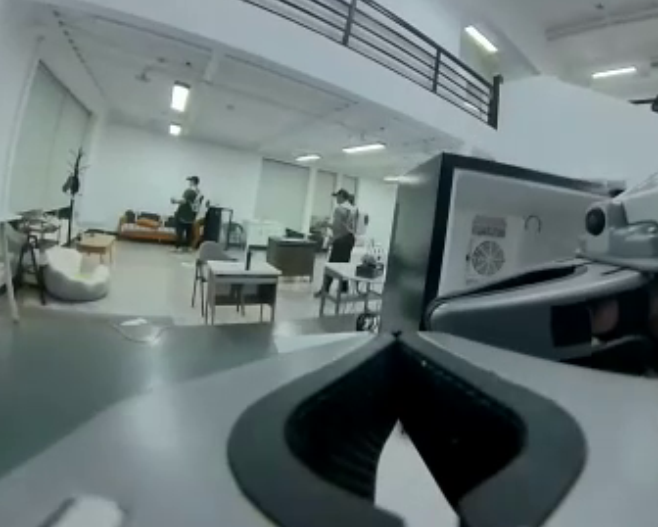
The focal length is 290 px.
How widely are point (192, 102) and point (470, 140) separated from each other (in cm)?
445.4

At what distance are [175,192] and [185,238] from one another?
40.67 inches

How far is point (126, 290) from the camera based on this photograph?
362.5 cm

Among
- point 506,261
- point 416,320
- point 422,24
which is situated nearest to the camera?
point 416,320

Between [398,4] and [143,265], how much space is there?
565.1 centimetres

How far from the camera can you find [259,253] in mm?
6873

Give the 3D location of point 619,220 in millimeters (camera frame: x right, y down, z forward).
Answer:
(161, -15, 116)

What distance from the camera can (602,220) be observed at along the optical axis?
123 millimetres

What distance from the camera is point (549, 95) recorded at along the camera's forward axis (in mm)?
3195

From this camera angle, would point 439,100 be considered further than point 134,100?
No

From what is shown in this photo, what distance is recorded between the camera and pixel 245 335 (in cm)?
262.7

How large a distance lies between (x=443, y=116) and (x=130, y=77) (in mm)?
4576

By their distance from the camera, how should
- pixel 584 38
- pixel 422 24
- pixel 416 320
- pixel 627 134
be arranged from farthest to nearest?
pixel 584 38
pixel 422 24
pixel 627 134
pixel 416 320

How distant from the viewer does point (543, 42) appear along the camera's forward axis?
14.278 feet

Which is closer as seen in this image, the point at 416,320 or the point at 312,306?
the point at 416,320

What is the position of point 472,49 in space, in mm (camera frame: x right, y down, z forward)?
(2942, -4482, 4672)

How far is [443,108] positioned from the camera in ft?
11.274

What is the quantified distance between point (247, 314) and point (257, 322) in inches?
9.98

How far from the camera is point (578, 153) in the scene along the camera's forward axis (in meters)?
2.932

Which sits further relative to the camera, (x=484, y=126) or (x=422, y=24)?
(x=484, y=126)

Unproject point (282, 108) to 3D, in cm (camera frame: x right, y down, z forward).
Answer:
(-73.4, -216.0, 389.0)

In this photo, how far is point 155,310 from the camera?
10.727 feet

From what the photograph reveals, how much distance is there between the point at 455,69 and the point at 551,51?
157.23 inches
